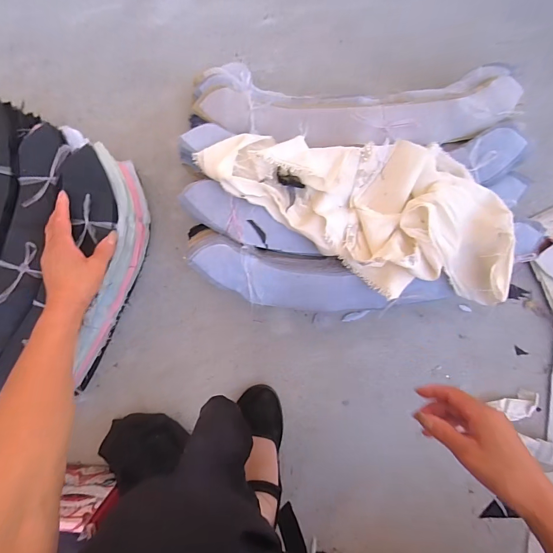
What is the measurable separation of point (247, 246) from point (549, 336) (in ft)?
1.806

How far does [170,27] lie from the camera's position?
1.965ft

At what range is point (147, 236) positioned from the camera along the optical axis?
0.560m

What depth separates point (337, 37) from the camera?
61.3 cm

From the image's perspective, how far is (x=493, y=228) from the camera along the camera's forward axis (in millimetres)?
449

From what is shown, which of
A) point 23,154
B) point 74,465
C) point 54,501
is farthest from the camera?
point 74,465

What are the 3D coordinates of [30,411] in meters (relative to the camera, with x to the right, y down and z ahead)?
(-0.199, 0.109, 0.283)

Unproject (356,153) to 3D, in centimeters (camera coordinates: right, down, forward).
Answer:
(10.3, -15.9, 45.6)

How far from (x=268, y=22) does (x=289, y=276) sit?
18.60 inches

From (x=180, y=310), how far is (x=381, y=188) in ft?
1.202

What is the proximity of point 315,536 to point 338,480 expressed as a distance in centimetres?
9.5

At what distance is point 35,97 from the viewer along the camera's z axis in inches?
22.49

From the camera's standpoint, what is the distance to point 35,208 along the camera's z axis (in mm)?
454

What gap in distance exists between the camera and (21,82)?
57.4 centimetres

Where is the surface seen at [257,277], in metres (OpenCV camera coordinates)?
(-0.026, 0.002, 0.462)

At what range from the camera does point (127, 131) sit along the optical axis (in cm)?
58.2

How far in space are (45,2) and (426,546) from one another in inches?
44.51

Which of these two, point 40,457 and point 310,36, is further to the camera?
point 310,36

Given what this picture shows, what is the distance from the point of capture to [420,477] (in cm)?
60.5

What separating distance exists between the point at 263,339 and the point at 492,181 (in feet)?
1.335

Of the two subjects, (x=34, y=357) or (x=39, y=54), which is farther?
(x=39, y=54)

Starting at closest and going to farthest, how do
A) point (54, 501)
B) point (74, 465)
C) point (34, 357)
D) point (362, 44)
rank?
point (54, 501) → point (34, 357) → point (74, 465) → point (362, 44)
